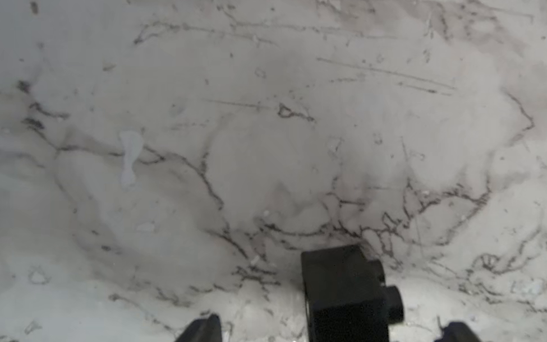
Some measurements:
In terms of distance from the camera, does the surface at (377, 295) exceed the surface at (513, 276)?
a: No
b: Yes
-> a
how far away is the surface at (436, 196) from the camera in this shot
a: 12.6 cm
b: 5.8 cm
-> a
Need depth of the surface at (361, 127) from the camera.
a: 12.1 cm
b: 22.3 cm
-> a
Depth of the surface at (137, 126) from the viewer?
a: 12.1 cm
b: 6.1 cm
-> a
Say the depth of the surface at (107, 294).
a: 13.2 cm
b: 8.3 cm
c: 20.8 cm
d: 5.3 cm
-> a
Tell me how far into the scene the surface at (403, 340) sits, measured from the camera.
a: 13.7 cm
b: 8.3 cm
-> a
How far is it from the surface at (377, 295) over to the surface at (137, 126)?
a: 17.8 cm
b: 1.8 cm
c: 3.9 cm
d: 8.3 cm
-> d
